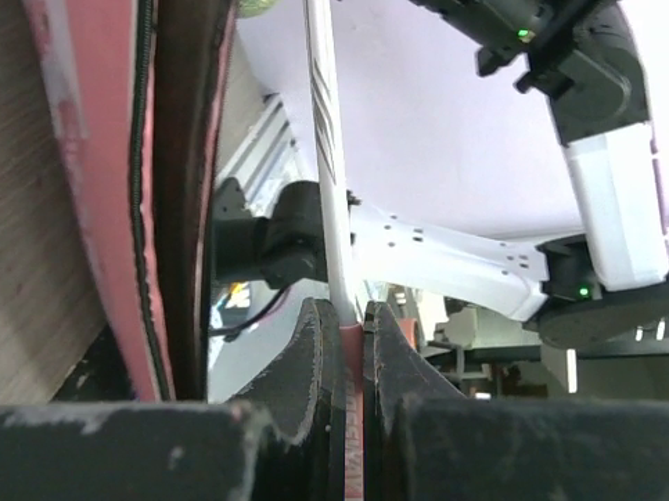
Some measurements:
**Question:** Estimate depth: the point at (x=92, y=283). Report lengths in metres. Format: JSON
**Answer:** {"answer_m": 0.406}

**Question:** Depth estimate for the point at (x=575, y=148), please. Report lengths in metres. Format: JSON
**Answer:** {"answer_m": 0.359}

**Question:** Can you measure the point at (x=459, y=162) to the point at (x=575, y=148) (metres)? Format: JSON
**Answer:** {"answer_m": 0.421}

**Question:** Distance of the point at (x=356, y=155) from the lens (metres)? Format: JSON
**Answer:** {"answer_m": 0.805}

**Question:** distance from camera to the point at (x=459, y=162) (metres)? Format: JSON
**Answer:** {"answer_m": 0.776}

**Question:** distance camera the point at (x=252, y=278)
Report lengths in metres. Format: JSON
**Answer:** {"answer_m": 0.527}

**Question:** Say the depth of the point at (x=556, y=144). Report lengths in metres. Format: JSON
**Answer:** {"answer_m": 0.726}

